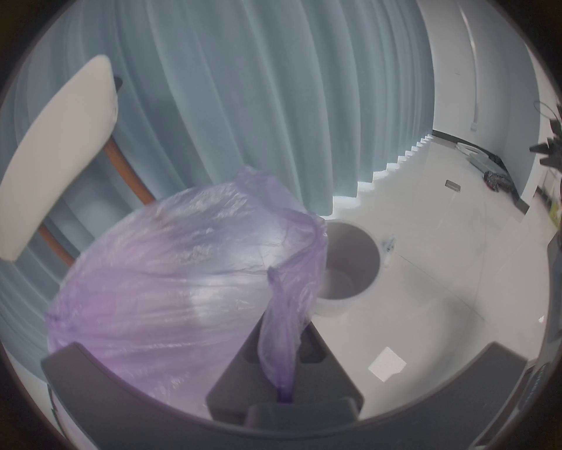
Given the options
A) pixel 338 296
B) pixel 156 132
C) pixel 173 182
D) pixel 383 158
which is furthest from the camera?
pixel 383 158

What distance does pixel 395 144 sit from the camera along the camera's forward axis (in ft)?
2.66

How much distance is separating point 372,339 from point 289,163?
1.905 ft

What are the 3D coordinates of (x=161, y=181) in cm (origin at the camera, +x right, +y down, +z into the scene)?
(-28.3, -10.5, 29.3)

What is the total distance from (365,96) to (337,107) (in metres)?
0.20

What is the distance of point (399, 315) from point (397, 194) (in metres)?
0.72

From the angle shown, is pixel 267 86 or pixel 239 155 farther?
pixel 239 155

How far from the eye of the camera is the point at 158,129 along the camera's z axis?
0.25 m

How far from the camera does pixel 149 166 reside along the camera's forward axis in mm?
257

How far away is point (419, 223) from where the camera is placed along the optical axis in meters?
0.60

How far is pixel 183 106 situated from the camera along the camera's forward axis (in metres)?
0.22

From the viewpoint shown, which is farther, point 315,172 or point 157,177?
point 315,172

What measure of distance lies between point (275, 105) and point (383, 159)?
0.84 metres

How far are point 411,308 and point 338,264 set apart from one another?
31.2 centimetres

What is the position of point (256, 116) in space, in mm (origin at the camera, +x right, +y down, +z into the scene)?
(-61, -272, 325)

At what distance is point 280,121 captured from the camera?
13.26 inches

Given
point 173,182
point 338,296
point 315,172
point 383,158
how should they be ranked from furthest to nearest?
point 383,158 > point 315,172 > point 338,296 > point 173,182

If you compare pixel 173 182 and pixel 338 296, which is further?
pixel 338 296

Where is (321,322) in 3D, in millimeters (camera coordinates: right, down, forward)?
(132, 315, 433)

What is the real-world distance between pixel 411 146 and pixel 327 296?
1.46 meters

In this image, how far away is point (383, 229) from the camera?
25.05 inches

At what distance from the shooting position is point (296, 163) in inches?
20.18

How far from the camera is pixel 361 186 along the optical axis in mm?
841
